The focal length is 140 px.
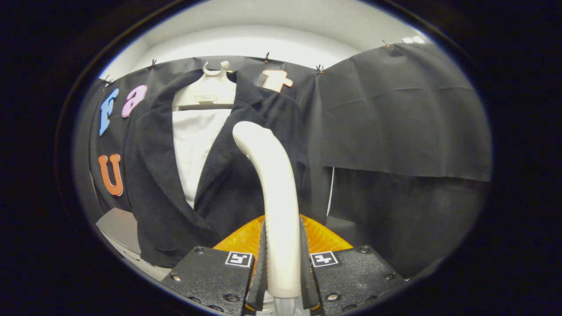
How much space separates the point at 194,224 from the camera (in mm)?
171

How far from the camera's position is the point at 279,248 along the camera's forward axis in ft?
0.270

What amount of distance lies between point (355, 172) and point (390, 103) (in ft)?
1.301

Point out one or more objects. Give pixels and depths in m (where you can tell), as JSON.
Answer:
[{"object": "white shirt", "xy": [193, 145], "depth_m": 0.200}, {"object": "pale hanger", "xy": [206, 94]}, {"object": "garment steamer", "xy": [274, 188], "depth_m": 0.112}, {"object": "dark jacket", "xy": [228, 175], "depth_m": 0.212}]

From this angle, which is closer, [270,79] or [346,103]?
[346,103]

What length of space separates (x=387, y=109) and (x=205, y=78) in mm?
569

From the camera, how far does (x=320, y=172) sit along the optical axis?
77.6 centimetres

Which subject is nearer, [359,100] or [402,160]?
[402,160]

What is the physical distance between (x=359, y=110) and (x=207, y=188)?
616mm

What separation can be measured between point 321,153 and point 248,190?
0.586 m

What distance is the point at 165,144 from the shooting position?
6.76 inches

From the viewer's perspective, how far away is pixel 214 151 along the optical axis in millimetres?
197

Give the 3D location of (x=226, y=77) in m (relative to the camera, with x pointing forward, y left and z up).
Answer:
(0.244, 0.131, 0.214)

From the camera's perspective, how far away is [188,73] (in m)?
0.199

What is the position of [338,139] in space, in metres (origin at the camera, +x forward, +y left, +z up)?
(0.626, -0.252, 0.108)

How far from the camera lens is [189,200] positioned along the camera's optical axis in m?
0.184

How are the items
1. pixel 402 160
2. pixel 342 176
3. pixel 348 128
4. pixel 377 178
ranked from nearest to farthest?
pixel 402 160
pixel 377 178
pixel 348 128
pixel 342 176

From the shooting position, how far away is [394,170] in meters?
0.360
